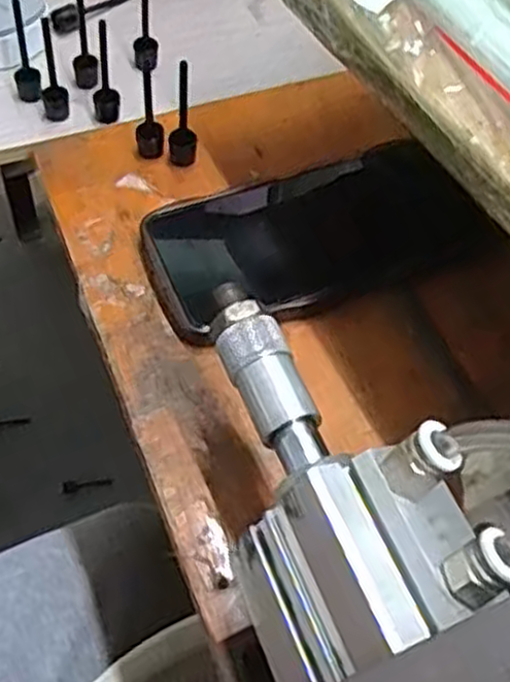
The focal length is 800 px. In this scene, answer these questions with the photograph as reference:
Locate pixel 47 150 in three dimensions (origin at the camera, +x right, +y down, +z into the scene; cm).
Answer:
(-11.3, -10.4, 42.5)

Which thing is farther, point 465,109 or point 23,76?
point 23,76

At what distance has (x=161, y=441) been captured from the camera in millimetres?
337

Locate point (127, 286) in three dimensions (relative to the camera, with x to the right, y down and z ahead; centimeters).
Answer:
(-6.1, -2.6, 37.9)

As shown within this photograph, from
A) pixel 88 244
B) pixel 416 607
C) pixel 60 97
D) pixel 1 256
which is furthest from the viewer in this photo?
pixel 1 256

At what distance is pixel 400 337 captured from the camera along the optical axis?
0.375 metres

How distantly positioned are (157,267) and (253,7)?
0.773 feet

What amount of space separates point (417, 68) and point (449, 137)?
32 millimetres

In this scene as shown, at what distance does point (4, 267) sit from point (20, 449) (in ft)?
0.959

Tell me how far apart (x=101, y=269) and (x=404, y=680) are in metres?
0.243

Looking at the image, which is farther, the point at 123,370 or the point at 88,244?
the point at 88,244

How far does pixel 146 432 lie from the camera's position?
1.111 feet

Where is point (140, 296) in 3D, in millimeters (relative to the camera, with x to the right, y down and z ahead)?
(-54, -21, 377)

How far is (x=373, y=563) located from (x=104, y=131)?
30.2 centimetres

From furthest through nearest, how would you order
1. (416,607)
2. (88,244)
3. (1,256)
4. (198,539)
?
(1,256)
(88,244)
(198,539)
(416,607)

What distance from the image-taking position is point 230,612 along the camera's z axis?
303 millimetres

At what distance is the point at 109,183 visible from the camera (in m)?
0.412

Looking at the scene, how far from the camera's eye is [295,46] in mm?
504

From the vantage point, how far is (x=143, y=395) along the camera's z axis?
346mm

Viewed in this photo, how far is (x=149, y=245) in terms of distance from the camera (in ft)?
1.242

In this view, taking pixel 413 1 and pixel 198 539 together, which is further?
pixel 198 539

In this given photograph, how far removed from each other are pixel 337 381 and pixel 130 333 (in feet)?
0.314

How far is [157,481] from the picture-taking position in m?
0.331
